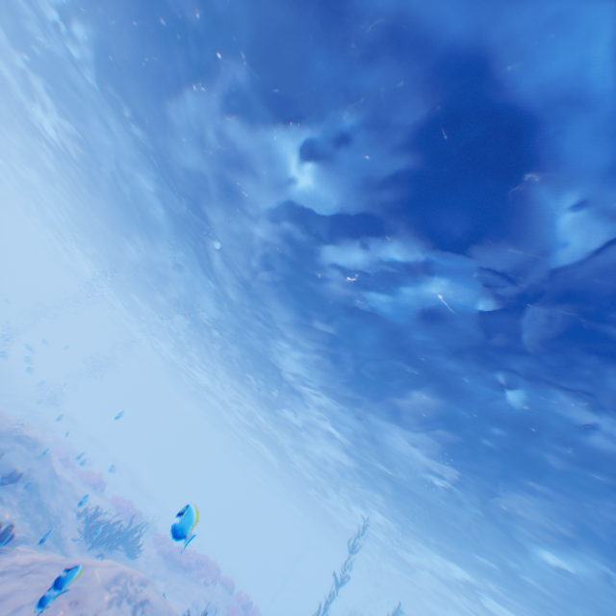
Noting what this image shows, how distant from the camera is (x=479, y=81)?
18.5 feet

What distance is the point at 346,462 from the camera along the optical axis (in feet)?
75.3

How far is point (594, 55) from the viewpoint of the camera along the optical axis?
15.3ft

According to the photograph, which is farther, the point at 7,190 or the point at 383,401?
the point at 7,190

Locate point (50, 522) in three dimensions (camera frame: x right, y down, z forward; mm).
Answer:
(-9052, 7529, 10828)

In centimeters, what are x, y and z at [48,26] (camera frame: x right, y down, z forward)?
(-1097, -1191, 1303)

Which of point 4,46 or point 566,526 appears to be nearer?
point 566,526

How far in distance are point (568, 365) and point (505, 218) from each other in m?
4.28

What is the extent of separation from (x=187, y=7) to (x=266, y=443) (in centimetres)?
3717

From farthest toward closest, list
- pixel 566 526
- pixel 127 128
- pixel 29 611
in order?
pixel 127 128 > pixel 566 526 > pixel 29 611

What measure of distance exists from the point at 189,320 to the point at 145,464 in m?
64.9

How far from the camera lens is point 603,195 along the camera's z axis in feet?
18.2

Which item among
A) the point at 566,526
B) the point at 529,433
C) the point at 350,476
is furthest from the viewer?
the point at 350,476

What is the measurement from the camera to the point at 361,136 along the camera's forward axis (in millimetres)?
7605

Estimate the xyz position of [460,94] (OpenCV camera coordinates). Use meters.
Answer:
(2.94, -4.11, 5.94)

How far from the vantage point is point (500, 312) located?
8.12m

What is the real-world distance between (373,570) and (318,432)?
115 feet

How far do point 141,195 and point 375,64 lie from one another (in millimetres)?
15208

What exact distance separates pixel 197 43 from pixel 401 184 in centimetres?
729

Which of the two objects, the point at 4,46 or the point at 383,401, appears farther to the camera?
the point at 4,46

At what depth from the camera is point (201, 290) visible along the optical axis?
20172 mm

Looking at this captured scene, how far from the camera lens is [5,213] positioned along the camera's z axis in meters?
57.7

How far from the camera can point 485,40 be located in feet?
17.4
